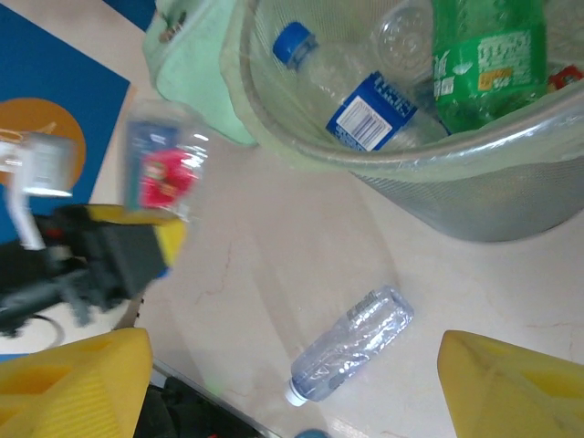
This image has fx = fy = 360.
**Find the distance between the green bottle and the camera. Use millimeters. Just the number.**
196

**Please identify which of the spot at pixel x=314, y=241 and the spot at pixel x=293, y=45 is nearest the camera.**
spot at pixel x=293, y=45

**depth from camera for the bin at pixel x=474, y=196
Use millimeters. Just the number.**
243

